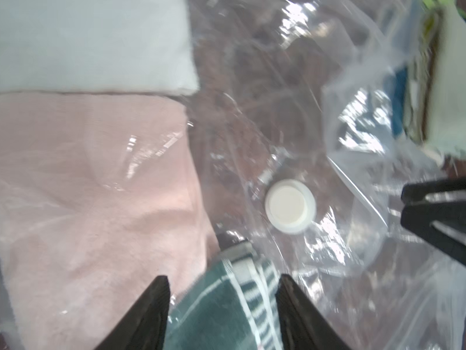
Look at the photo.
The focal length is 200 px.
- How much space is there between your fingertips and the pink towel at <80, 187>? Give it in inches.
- 6.0 in
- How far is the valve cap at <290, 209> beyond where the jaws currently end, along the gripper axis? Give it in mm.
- 138 mm
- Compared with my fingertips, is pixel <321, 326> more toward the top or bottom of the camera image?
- bottom
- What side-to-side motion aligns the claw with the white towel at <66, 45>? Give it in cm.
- left by 13.8 cm
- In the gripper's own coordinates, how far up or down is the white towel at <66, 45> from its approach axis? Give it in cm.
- up by 10.5 cm
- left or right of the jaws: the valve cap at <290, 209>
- right
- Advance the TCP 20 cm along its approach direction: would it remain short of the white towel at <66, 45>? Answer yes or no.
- no
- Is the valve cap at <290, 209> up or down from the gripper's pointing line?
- down
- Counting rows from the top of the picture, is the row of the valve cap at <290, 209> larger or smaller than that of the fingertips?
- smaller
